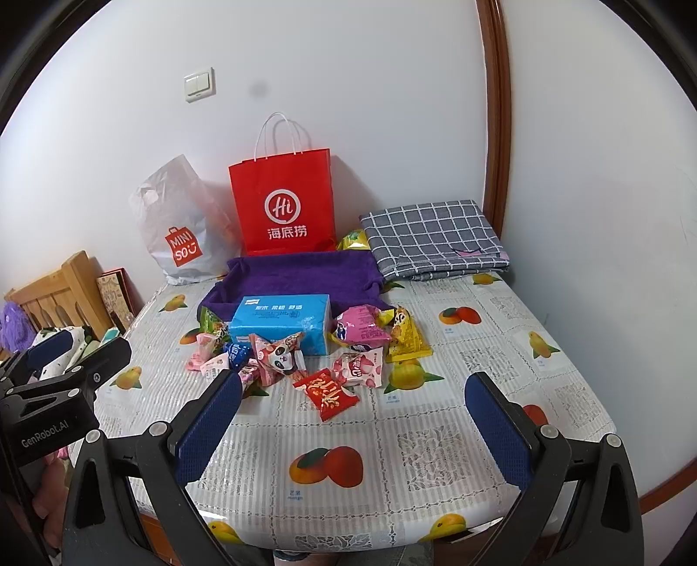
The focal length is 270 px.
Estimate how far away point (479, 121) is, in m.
0.575
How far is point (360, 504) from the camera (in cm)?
21.8
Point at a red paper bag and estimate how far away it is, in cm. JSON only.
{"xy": [284, 199], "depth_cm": 55.8}
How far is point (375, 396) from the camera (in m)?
0.335
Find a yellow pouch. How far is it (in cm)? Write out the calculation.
Pixel: (407, 345)
Opposite edges: (400, 306), (409, 358)
Size in pixels = √((409 - 400)² + (358 - 306)²) = 53 px
Physical size ≈ 8.0 cm
Distance from the camera = focal length · physical size / size in pixels = 270 · 8.0 / 53 = 40.8 cm
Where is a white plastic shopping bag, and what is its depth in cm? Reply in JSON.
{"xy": [192, 246], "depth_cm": 55.8}
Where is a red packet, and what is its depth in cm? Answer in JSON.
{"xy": [330, 398], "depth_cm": 31.2}
